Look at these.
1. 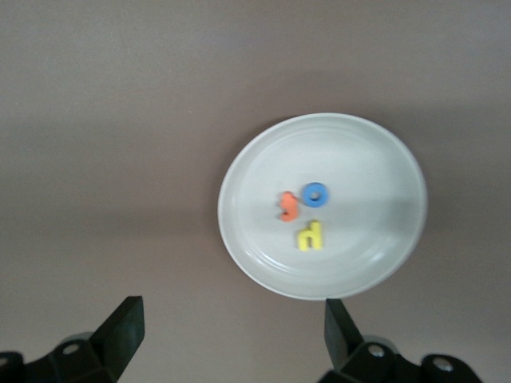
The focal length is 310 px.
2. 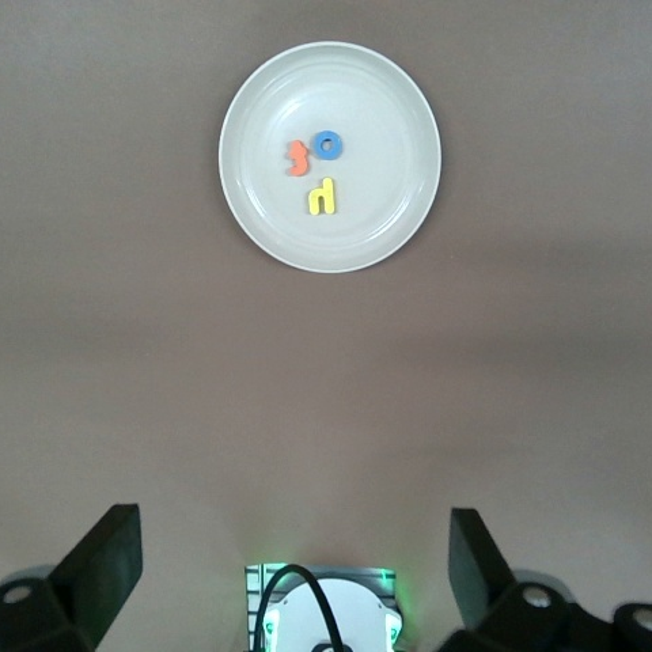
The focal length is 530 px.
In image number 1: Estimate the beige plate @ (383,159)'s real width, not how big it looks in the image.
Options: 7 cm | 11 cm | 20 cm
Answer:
20 cm
